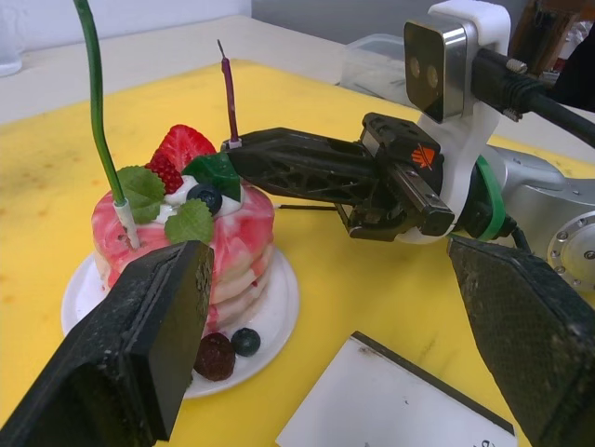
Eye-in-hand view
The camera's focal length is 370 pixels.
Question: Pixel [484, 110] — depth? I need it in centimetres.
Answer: 15.8 centimetres

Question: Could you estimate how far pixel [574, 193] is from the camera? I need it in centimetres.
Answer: 20.3 centimetres

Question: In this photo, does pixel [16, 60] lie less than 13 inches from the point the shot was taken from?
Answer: No

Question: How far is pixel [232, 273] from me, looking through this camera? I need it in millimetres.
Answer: 169 millimetres

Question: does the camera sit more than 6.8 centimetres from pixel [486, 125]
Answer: Yes

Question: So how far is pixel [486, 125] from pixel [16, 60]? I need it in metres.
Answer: 0.604 metres

